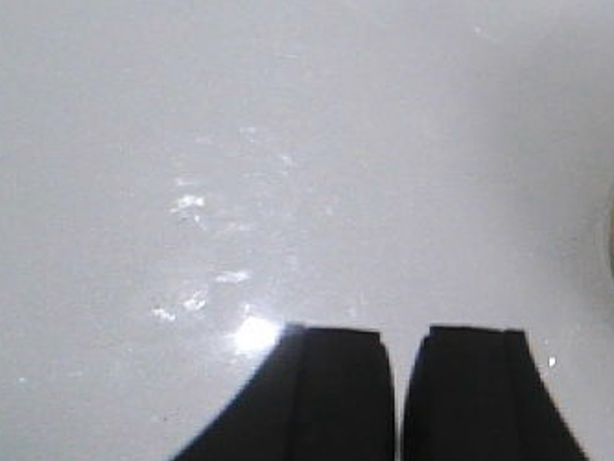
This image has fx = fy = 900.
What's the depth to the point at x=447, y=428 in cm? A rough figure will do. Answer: 9
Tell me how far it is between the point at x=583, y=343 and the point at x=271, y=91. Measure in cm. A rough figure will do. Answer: 21
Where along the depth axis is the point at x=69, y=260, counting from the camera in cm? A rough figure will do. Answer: 41
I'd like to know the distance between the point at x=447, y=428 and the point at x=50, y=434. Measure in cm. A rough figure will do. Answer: 29
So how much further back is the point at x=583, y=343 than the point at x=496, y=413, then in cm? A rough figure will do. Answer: 29
